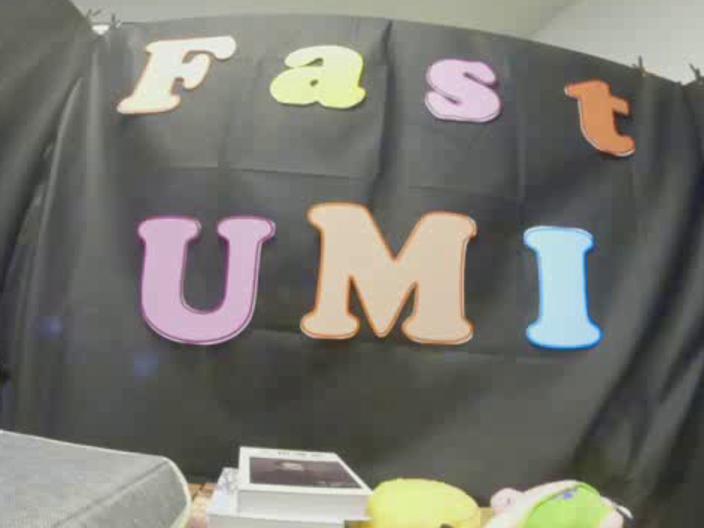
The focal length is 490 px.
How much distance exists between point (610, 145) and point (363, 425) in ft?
3.162

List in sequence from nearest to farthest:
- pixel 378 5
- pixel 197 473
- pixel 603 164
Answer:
pixel 197 473, pixel 603 164, pixel 378 5

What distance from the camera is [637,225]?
3.359ft

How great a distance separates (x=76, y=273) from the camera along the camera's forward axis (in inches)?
36.16

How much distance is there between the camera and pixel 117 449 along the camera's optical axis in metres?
0.845

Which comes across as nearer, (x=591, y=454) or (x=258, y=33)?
(x=591, y=454)

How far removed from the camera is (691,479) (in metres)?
0.809

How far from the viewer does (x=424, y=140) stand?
3.455 feet

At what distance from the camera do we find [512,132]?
3.513 feet

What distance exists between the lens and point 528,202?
1.026 metres

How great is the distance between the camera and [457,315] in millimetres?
951

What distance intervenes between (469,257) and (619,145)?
0.561 meters

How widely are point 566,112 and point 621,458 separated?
939 mm

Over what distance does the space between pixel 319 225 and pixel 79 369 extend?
603 mm

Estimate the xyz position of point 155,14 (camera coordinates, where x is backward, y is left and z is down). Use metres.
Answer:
(-1.364, 0.633, -1.014)

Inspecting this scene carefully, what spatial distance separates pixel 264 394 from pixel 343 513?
44.0cm

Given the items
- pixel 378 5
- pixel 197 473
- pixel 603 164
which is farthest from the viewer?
pixel 378 5

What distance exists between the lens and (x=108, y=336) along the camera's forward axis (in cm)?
90.3

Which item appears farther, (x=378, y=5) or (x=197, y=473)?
(x=378, y=5)

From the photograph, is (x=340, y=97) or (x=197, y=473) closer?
(x=197, y=473)

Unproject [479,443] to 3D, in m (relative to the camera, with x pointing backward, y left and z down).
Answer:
(-0.879, -0.257, 0.396)

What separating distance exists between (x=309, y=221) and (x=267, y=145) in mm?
226

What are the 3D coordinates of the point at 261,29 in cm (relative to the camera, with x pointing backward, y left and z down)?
(-113.7, 22.2, -72.2)
